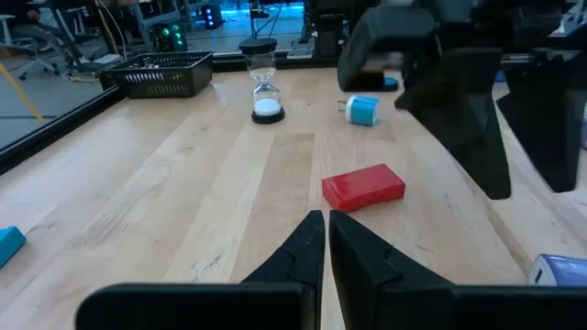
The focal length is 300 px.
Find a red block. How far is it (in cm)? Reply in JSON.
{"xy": [370, 186], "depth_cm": 24.3}
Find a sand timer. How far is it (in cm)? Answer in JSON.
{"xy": [258, 49], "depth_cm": 34.7}
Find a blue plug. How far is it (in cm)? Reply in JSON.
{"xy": [16, 241], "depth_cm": 23.0}
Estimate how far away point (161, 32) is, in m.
4.128
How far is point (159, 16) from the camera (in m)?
4.312
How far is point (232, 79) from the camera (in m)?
0.569
